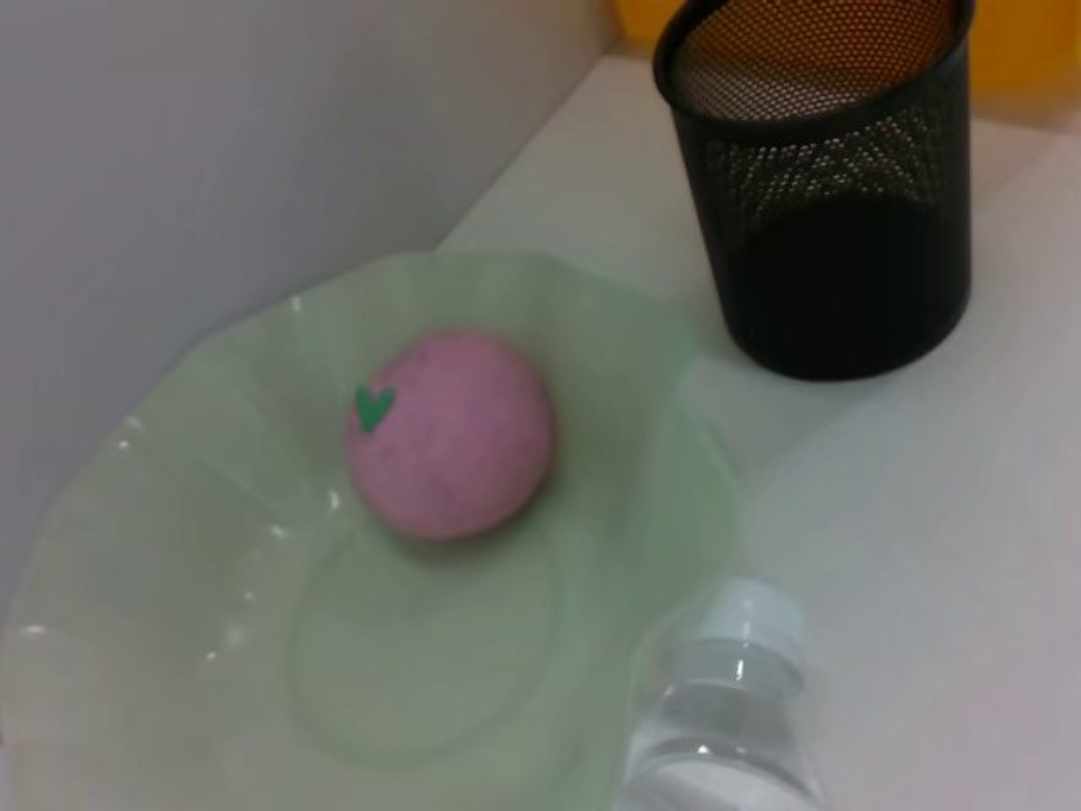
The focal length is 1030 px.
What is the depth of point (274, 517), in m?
0.35
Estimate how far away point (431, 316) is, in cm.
34.2
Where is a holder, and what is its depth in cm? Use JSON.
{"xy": [821, 186], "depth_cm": 26.4}
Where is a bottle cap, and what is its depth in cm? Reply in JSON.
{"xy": [738, 627], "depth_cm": 28.3}
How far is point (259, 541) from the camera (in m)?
0.35
